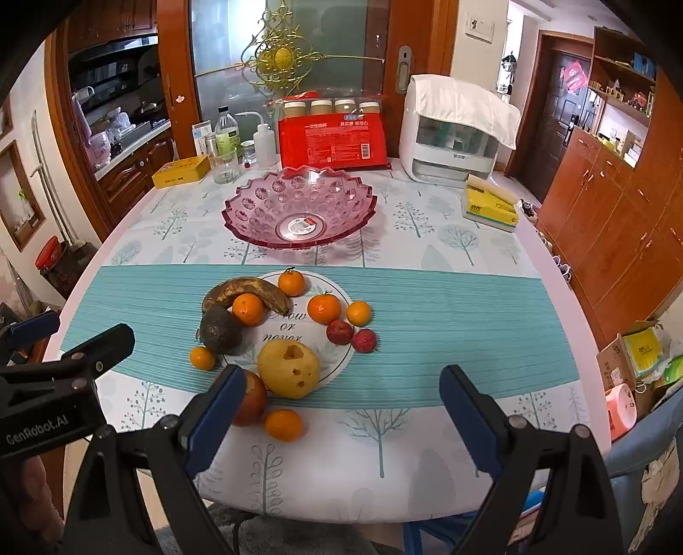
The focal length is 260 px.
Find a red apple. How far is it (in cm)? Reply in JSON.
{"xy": [340, 332], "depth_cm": 32.8}
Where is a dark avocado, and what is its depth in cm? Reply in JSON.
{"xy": [221, 328], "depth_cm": 29.7}
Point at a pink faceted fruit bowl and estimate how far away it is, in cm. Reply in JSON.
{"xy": [304, 207], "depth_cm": 52.8}
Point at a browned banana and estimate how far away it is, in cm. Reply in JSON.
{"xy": [226, 291], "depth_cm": 35.7}
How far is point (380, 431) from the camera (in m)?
0.27
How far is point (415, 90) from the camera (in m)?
0.44
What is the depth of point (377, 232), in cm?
49.4
